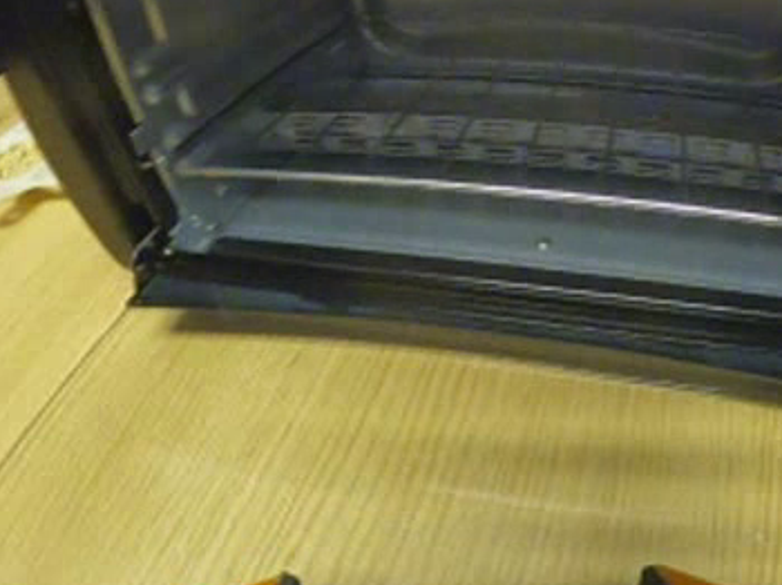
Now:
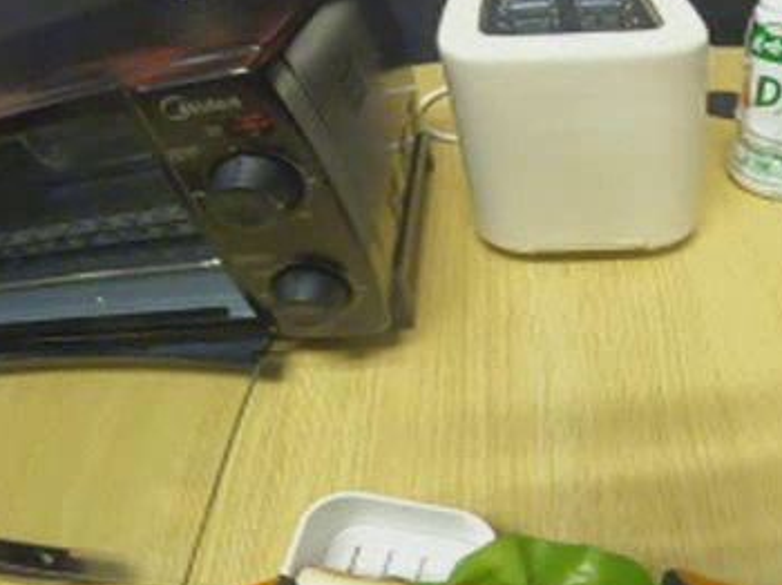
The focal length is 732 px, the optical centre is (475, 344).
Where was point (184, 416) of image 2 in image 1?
[719, 456]
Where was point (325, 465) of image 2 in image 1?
out of view
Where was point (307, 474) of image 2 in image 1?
out of view
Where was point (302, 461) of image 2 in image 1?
out of view
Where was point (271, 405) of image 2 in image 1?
out of view
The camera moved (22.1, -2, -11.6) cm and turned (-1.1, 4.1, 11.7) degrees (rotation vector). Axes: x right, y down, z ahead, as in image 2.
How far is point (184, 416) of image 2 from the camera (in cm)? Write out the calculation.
In image 1: (719, 456)
Lens distortion: too large to triangulate
Depth by eye ≈ 35.5 cm
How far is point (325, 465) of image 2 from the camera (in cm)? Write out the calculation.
In image 1: out of view, so can't triangulate
Depth by eye ≈ 32.2 cm
